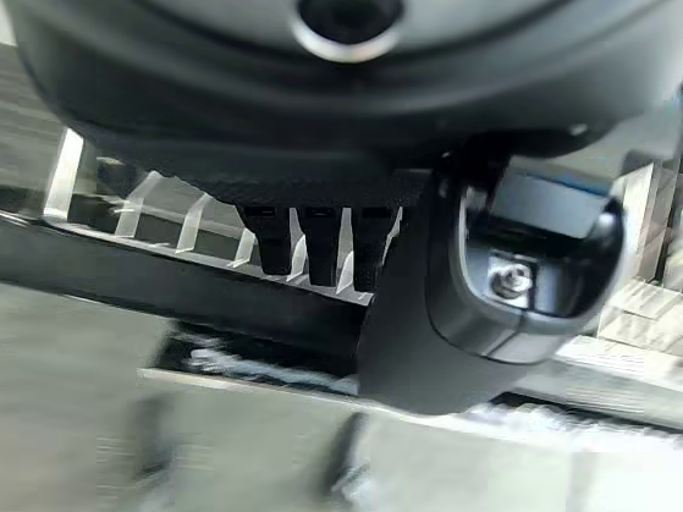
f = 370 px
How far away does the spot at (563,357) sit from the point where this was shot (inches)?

7.1

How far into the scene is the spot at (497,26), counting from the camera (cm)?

4.5

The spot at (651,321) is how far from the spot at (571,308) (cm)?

20.8

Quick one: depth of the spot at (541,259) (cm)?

6.2

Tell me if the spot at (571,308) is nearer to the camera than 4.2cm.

no

